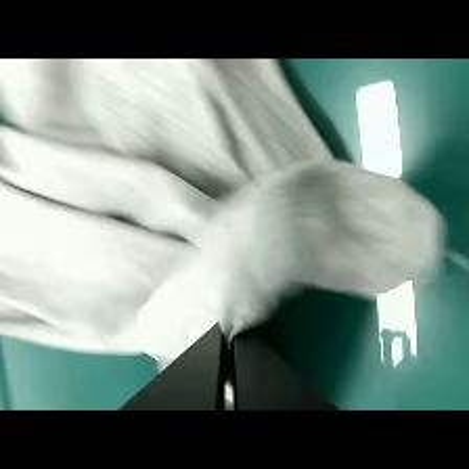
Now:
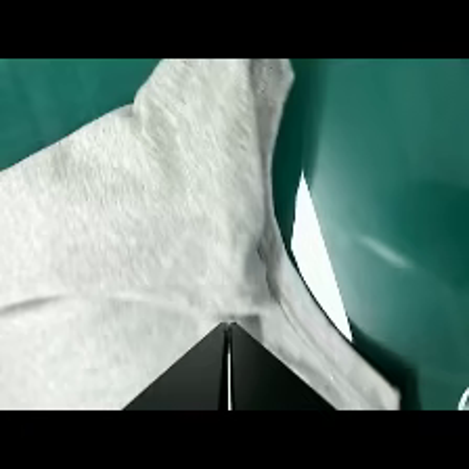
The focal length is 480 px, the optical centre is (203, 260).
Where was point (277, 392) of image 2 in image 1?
on the gripper
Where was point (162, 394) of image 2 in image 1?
on the gripper
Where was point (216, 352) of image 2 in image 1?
on the gripper
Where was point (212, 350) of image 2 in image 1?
on the gripper
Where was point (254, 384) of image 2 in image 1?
on the gripper
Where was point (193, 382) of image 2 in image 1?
on the gripper
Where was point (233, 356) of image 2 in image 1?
on the gripper
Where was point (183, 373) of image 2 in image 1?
on the gripper
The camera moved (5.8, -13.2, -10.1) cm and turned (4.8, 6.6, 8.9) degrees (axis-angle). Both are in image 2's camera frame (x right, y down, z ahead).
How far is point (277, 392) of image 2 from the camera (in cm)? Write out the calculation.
Same point in image 1: it moves with the camera, so can't triangulate
Depth by eye ≈ 11.2 cm
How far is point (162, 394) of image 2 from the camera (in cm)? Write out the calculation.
Same point in image 1: it moves with the camera, so can't triangulate
Depth by eye ≈ 11.0 cm
